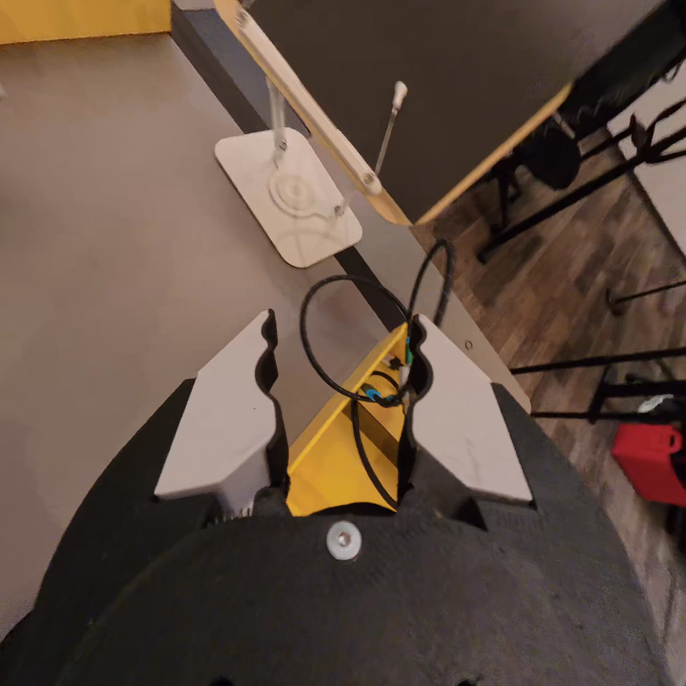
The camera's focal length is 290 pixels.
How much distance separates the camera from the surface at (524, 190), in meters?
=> The camera is 2.167 meters from the surface at (524, 190).
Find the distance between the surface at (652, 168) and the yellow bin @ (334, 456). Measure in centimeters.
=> Roughly 458.4 centimeters.
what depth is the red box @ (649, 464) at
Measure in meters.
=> I'd estimate 1.757 meters.
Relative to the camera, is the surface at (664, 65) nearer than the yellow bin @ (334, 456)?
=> no
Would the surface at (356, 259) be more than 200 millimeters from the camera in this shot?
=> yes
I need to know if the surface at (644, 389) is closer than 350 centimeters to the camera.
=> yes
